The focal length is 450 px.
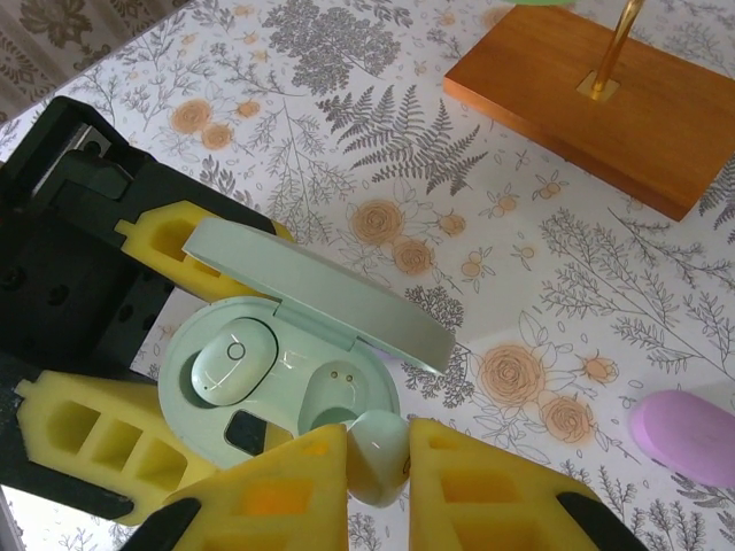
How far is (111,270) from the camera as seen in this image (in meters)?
0.144

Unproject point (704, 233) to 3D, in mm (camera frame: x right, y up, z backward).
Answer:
(233, 29, -309)

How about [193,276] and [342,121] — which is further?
[342,121]

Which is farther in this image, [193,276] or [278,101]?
[278,101]

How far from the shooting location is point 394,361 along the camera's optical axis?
0.303 meters

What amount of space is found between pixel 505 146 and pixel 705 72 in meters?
0.158

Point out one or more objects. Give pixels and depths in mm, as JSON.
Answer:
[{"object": "charging case", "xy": [333, 397], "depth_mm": 109}, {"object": "pink case", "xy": [688, 436], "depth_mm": 239}]

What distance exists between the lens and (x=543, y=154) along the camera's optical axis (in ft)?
1.153

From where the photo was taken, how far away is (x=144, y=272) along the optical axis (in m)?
0.158

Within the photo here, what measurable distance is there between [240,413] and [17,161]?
0.300ft

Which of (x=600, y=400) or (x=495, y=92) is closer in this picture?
(x=600, y=400)

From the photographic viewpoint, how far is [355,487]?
0.088m

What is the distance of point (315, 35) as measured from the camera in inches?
17.33

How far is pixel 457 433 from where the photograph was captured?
83 mm

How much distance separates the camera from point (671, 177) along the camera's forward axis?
0.310 metres

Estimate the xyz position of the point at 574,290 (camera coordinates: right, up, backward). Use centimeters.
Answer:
(14.0, -1.1, -30.6)

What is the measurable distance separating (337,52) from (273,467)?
1.415 feet

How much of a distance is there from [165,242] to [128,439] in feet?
0.166
